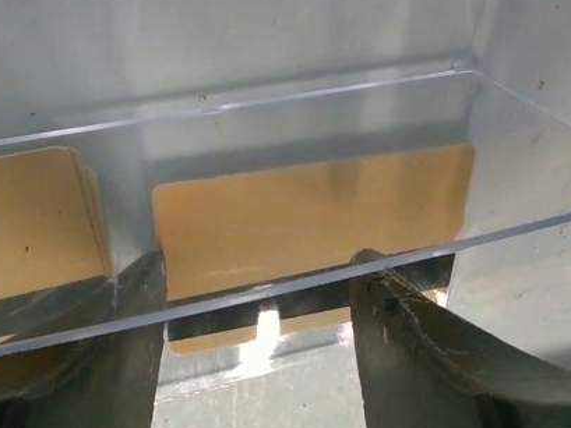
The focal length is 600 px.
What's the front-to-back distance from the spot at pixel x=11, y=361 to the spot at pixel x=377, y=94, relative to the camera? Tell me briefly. 6.4 cm behind.
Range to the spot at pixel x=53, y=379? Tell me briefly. I'd say 7.4 cm.
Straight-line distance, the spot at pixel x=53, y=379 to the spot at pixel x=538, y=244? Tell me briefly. roughly 16.7 cm
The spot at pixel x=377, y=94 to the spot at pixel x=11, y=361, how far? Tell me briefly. About 10.1 cm.
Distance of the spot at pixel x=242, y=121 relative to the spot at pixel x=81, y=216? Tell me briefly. It's about 4.3 cm.
